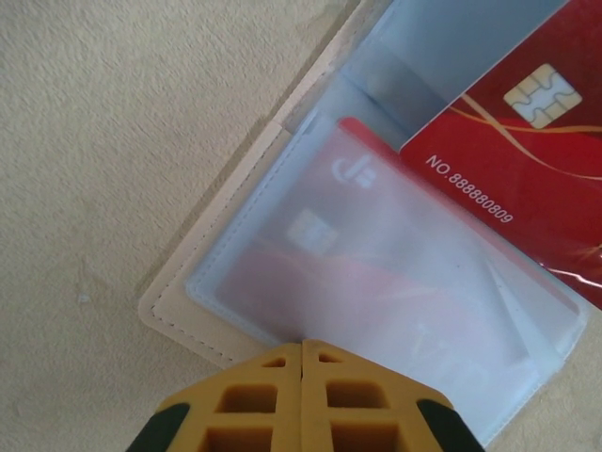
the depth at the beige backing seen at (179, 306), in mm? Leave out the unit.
93
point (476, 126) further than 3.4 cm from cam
Yes
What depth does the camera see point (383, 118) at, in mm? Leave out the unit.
92
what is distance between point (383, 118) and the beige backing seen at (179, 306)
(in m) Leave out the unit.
0.070
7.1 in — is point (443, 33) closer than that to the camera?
Yes
